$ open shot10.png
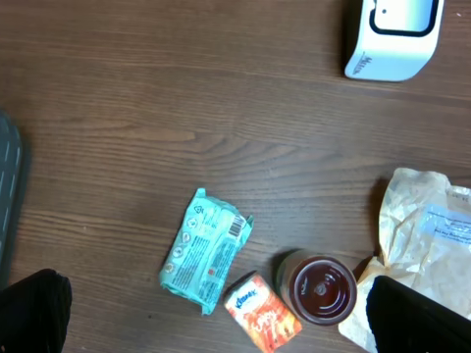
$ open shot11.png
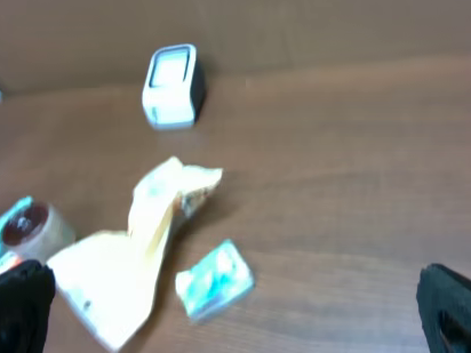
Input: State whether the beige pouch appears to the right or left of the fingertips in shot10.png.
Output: right
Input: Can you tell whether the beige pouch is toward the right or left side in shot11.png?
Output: left
